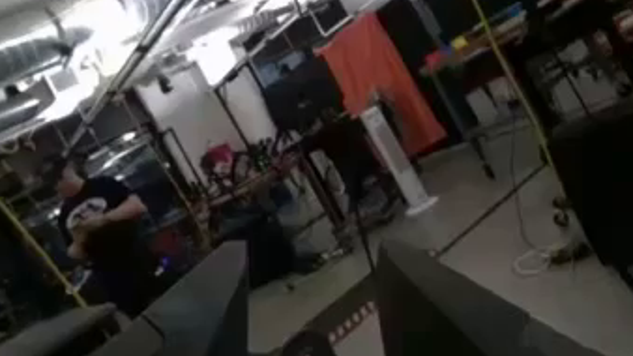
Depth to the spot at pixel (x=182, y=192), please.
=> approx. 5.11 m
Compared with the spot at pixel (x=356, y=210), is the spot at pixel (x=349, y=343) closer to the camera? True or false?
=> true
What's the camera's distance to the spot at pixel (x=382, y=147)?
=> approx. 4.88 m
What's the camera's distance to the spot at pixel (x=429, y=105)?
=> approx. 5.02 m
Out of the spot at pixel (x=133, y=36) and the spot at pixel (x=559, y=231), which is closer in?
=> the spot at pixel (x=559, y=231)
